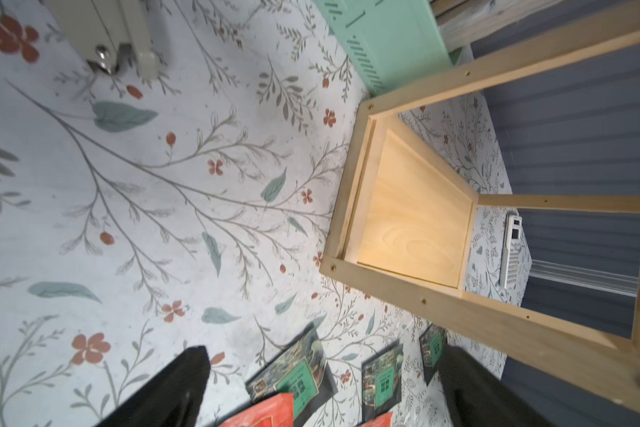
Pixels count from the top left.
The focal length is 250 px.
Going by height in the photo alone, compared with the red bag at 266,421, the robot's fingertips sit higher.
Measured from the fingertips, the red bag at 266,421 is 188 mm away.
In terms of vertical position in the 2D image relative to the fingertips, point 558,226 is further up.
